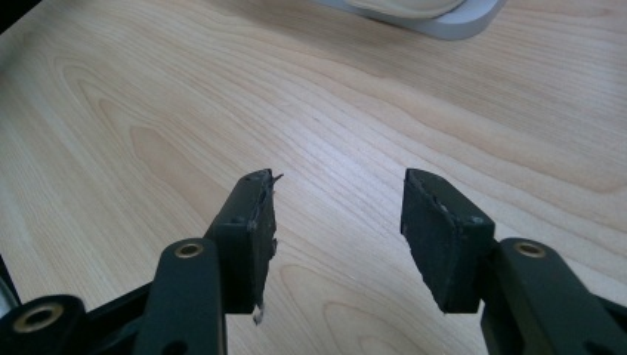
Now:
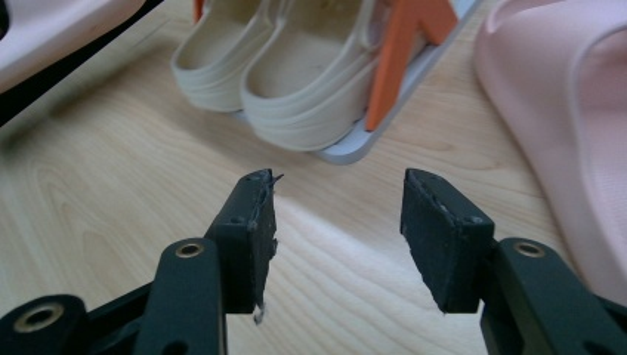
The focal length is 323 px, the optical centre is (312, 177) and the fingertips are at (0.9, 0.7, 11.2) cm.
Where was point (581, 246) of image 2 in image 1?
out of view
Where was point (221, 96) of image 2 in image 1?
out of view
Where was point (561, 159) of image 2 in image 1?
out of view
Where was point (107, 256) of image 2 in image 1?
[163, 150]
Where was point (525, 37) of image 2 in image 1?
out of view
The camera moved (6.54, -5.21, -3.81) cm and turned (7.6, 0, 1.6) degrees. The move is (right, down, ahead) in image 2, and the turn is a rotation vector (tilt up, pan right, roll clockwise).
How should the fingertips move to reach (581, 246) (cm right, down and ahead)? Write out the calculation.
Same point in image 1: out of view, so can't triangulate
Depth by eye ~ 16.3 cm
Right of the camera ~ 13.8 cm
Down from the camera ~ 3.5 cm
Offset = (right, down, depth) - fingertips = (13.8, 3.5, 16.3) - (0.9, 0.7, 11.2) = (12.9, 2.8, 5.1) cm
Between the fingers? no
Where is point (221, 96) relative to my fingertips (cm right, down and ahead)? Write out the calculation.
Same point in image 1: out of view, so can't triangulate
Depth by eye ~ 28.3 cm
Right of the camera = (x - centre x) * depth / focal length = (221 - 312) * 28.3 / 323 = -8.0 cm
Down from the camera = (y - centre y) * depth / focal length = (96 - 177) * 28.3 / 323 = -7.1 cm
Offset = (right, down, depth) - fingertips = (-8.0, -7.1, 28.3) - (0.9, 0.7, 11.2) = (-8.9, -7.8, 17.1) cm
Between the fingers? no
